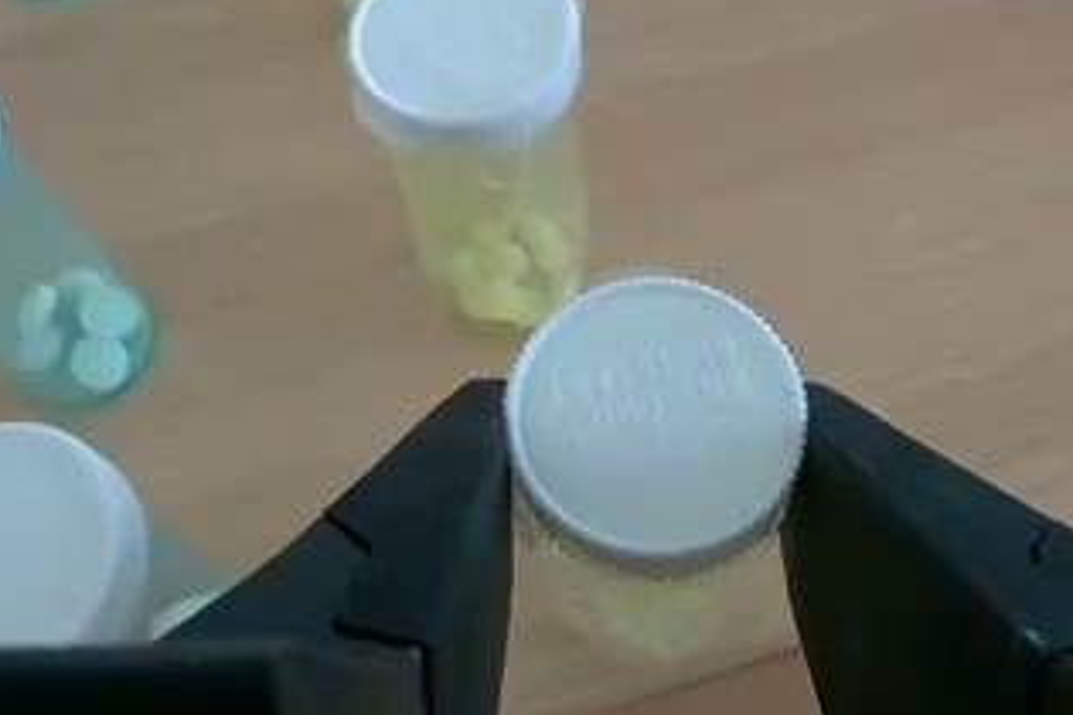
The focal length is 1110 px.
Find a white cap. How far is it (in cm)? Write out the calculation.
Pixel: (652, 393)
Opposite edges: (509, 423), (805, 423)
Apparent span = 805 - 509 = 296 px
Physical span: about 2.6 cm
Distance from the camera = focal length * physical span / apparent span = 1110 * 2.6 / 296 = 9.8 cm
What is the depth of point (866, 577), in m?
0.079
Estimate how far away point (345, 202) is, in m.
0.189
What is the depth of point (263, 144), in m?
0.196
